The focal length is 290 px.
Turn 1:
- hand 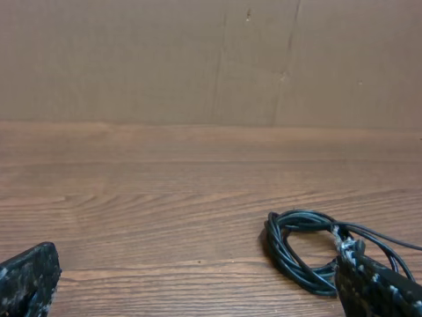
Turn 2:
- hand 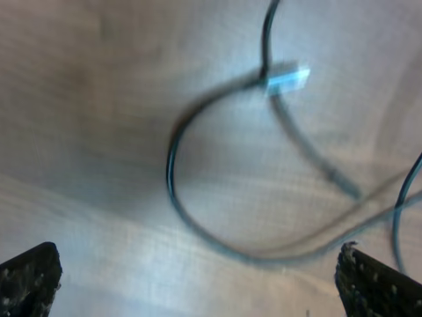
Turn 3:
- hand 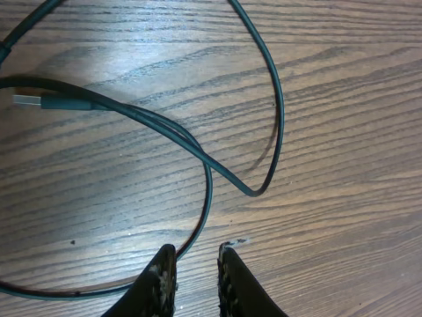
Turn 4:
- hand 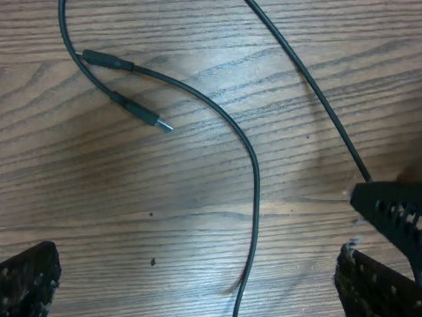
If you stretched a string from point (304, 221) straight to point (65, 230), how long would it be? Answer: 19.7 cm.
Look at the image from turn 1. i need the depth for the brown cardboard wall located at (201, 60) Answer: 57.1 cm.
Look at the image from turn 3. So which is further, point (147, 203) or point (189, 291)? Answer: Point (189, 291).
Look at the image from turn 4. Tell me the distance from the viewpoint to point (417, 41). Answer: 22.7 cm.
